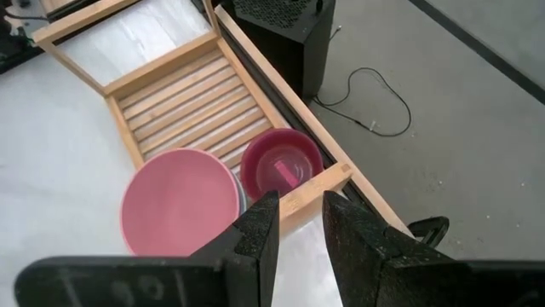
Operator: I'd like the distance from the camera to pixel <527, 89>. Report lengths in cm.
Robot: 145.2 cm
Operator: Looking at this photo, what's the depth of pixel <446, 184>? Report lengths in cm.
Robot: 128.5 cm
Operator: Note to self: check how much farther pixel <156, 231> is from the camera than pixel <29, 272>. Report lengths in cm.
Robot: 30.8 cm
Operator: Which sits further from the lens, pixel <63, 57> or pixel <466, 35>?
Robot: pixel <466, 35>
